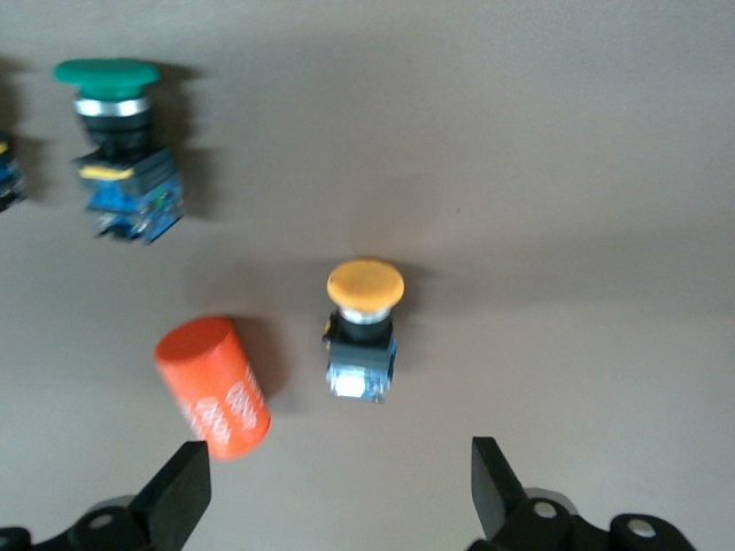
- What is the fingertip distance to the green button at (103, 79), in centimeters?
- 17.6 cm
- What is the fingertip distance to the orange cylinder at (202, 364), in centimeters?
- 12.0 cm
